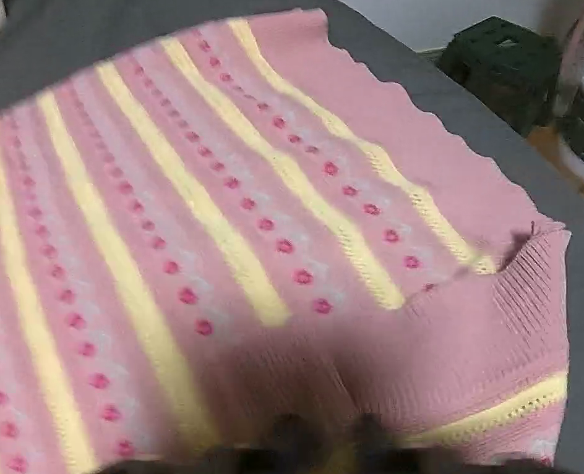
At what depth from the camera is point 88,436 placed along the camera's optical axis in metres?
0.15

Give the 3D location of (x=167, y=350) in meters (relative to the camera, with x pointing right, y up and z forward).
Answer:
(-0.052, -0.045, 0.179)

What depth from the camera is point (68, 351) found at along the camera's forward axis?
6.97 inches

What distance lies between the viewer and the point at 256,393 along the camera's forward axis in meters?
0.16

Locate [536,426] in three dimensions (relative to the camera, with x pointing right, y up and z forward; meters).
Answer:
(0.082, -0.061, 0.128)

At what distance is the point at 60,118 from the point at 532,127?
0.96m

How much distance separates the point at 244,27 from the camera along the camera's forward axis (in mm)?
341

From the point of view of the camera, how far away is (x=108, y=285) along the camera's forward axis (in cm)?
20.0

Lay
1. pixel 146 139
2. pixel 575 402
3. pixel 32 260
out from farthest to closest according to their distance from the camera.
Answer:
1. pixel 146 139
2. pixel 32 260
3. pixel 575 402

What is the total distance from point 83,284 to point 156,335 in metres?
0.05

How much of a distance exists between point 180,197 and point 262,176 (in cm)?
4.5

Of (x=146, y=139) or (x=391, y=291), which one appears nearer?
(x=391, y=291)

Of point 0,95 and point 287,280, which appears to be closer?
point 287,280

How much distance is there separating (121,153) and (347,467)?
22.0cm

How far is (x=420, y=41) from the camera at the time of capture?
106.4 cm

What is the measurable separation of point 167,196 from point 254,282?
0.249 feet

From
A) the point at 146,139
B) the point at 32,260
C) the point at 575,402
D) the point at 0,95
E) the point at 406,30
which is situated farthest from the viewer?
the point at 406,30

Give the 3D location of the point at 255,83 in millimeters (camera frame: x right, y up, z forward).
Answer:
(-27, 109, 312)

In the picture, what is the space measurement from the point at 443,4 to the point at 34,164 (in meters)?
1.06

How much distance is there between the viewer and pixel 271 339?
0.585 feet

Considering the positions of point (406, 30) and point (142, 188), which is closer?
point (142, 188)

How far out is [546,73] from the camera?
0.89 metres

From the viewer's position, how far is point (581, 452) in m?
0.15
